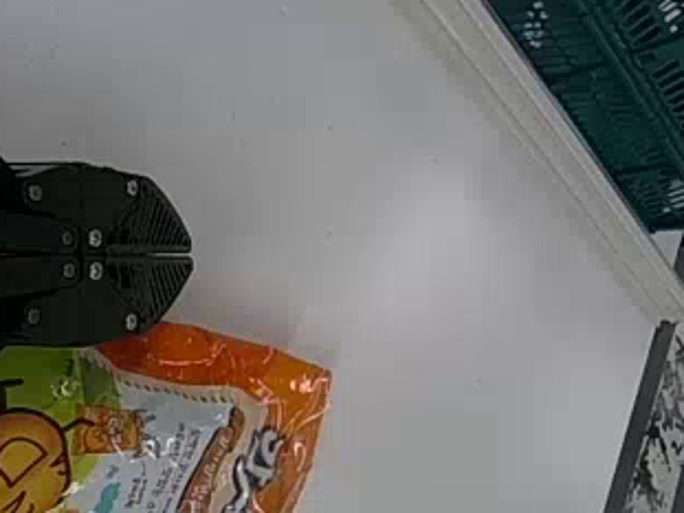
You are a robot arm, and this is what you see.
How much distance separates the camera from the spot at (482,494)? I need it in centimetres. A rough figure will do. I'd say 34 centimeters.
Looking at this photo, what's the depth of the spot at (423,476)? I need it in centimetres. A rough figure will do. Approximately 31 centimeters.
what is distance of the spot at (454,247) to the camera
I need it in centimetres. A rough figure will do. About 33 centimeters from the camera.
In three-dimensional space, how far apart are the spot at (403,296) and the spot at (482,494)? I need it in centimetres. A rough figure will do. About 16 centimeters.
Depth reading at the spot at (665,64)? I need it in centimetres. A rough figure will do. Somewhere near 32 centimeters.
